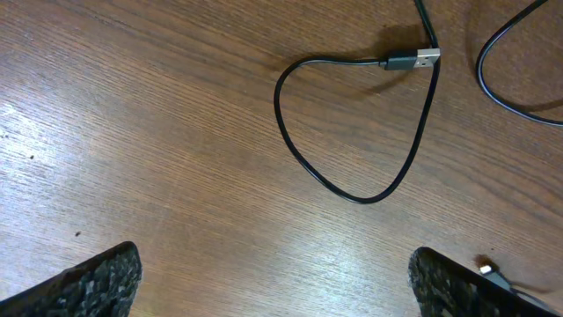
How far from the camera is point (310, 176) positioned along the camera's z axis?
0.689 feet

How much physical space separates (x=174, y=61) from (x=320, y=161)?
0.383 ft

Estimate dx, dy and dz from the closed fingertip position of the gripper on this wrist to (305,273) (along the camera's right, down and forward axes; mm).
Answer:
(21, 66, 152)

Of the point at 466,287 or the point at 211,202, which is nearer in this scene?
the point at 466,287

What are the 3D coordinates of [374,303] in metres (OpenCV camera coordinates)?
(0.086, 0.134, 0.264)

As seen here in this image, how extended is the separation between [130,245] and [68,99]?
14.8 cm

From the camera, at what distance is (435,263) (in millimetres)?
84

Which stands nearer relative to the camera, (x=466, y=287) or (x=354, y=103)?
(x=466, y=287)

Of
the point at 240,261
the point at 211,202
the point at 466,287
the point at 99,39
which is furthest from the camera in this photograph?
the point at 240,261

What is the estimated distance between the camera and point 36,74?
17.9 cm

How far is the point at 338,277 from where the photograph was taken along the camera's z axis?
0.250m

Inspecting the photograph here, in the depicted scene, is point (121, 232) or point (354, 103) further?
point (121, 232)

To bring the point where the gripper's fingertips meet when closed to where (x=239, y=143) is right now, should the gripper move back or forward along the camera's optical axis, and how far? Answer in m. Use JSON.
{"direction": "forward", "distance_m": 0.104}

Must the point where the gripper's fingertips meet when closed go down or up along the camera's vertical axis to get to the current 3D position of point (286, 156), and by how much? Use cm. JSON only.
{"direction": "up", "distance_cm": 3.6}

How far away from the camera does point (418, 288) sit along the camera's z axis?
0.095m

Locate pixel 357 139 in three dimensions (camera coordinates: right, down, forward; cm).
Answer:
(5.2, -1.3, 19.9)

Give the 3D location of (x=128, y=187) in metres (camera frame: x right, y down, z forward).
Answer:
(-0.114, 0.022, 0.212)

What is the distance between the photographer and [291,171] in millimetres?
208

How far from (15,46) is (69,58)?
0.101ft

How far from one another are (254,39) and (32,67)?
0.140 m

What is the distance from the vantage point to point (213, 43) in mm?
173

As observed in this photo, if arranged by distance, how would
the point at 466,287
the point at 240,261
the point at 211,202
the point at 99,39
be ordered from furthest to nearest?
the point at 240,261
the point at 211,202
the point at 99,39
the point at 466,287

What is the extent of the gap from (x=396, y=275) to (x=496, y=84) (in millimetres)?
169

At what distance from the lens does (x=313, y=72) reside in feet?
0.592

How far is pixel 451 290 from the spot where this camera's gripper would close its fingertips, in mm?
50

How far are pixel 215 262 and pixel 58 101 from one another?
6.49 inches

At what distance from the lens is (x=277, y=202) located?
21.8cm
